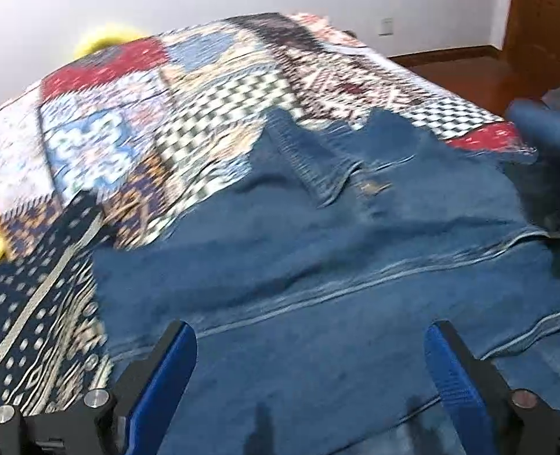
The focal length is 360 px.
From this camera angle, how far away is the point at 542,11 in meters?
1.291

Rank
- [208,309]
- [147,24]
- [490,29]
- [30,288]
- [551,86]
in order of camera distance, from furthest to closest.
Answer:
[490,29] > [551,86] > [147,24] > [30,288] > [208,309]

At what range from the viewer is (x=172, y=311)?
0.247 m

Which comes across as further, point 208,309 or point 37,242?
point 37,242

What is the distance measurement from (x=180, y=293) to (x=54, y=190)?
331 mm

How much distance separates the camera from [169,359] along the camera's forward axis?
91 millimetres

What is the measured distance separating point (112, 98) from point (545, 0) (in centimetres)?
212.9

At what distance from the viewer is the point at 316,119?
46.0 centimetres

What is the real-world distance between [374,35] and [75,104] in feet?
5.067

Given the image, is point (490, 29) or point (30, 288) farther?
point (490, 29)

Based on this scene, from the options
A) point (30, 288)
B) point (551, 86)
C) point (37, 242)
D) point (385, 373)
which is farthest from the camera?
point (551, 86)

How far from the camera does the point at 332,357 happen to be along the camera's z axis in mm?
224

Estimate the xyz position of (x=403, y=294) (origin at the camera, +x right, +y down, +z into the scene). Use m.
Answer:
(0.091, 0.050, 0.249)

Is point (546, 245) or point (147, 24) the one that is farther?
point (147, 24)

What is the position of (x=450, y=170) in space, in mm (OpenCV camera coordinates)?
(175, -60, 333)

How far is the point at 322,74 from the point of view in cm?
54.6

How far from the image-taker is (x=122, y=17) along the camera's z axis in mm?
1082

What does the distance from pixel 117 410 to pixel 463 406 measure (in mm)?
84

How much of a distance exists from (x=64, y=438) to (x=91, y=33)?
57.07 inches

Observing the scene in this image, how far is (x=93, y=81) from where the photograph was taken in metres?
0.519

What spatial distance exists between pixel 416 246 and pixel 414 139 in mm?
140

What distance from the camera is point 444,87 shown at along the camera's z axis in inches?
61.72

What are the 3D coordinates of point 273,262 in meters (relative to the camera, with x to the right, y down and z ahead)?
(-0.005, 0.027, 0.274)
